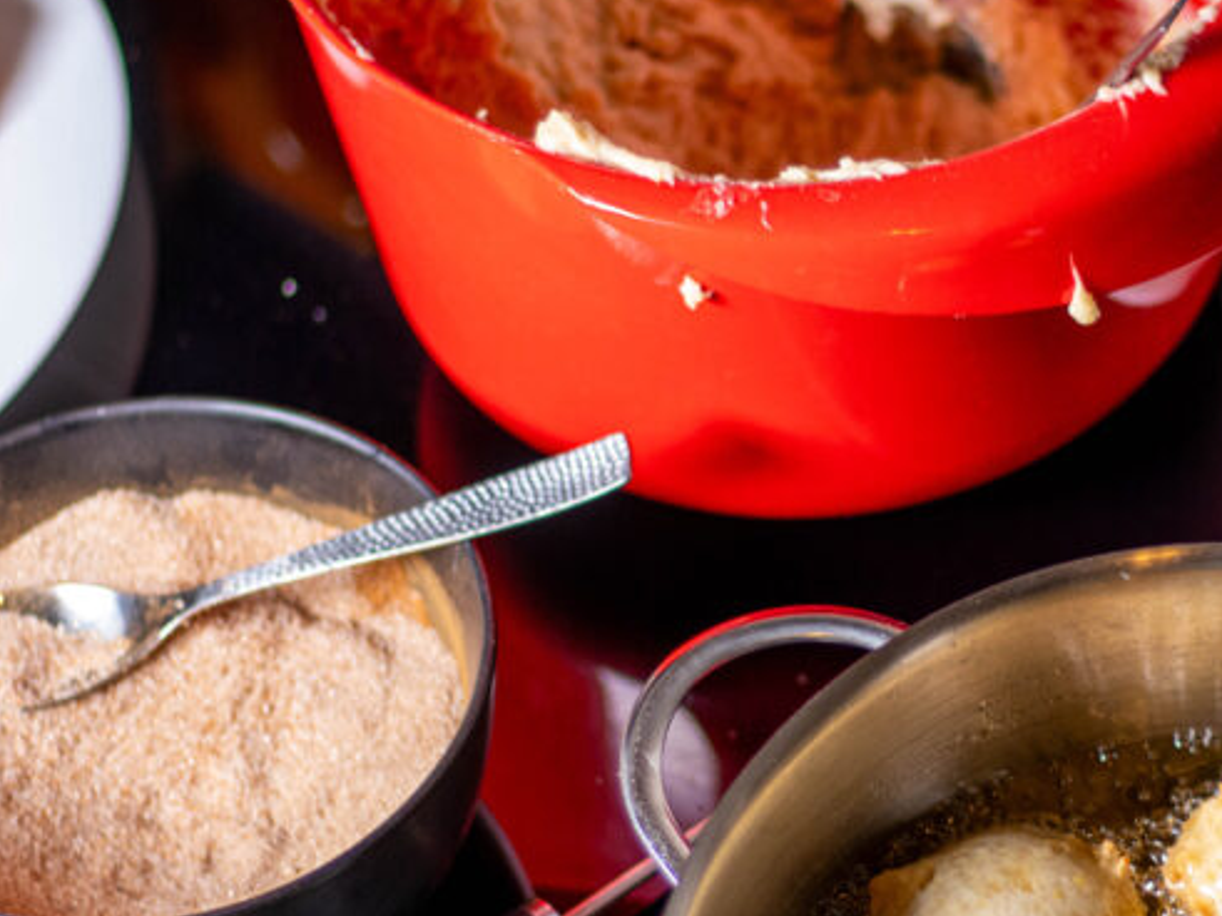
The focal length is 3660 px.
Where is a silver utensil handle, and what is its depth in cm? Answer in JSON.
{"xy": [446, 516], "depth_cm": 68.2}
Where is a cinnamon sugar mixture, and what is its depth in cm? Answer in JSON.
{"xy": [163, 730], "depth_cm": 67.6}
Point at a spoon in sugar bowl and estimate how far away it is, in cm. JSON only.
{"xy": [319, 558], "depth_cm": 68.4}
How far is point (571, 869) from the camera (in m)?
0.70
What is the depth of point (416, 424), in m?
0.77
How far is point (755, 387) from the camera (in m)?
0.69
